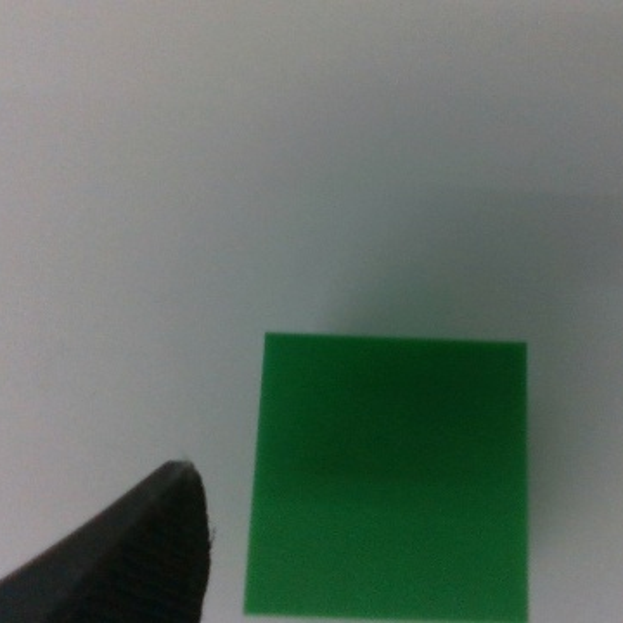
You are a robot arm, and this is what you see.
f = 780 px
Give the distance from the end effector fingertips to the green cube. Use meters.
Answer: 0.024 m
